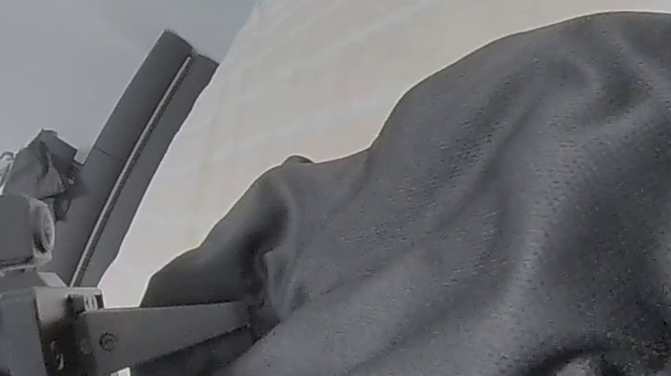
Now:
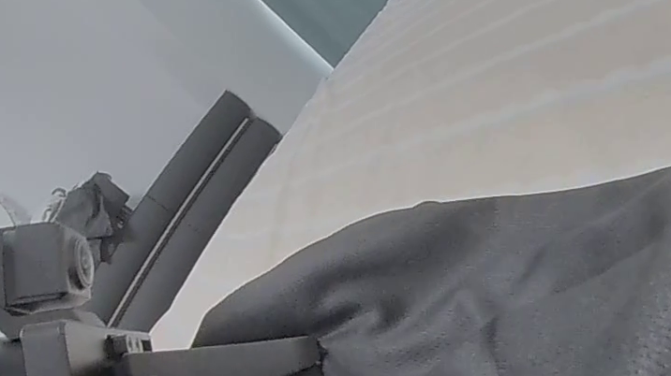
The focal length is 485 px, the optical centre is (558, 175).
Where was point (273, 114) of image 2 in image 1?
[210, 47]
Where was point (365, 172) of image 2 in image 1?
[285, 87]
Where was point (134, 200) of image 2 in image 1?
[82, 153]
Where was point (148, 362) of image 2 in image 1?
moved
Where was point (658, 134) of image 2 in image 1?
[561, 7]
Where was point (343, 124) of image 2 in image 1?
[270, 45]
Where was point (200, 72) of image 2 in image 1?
[137, 14]
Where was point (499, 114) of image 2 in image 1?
[411, 9]
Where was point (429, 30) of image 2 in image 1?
out of view
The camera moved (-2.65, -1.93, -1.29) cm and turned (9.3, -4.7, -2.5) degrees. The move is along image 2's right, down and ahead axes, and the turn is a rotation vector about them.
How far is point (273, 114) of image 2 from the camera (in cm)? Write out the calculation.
In image 1: (210, 47)
Lens distortion: too large to triangulate
Depth by eye ~ 204.3 cm
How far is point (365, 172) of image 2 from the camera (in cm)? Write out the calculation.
In image 1: (285, 87)
Lens distortion: too large to triangulate
Depth by eye ~ 42.7 cm
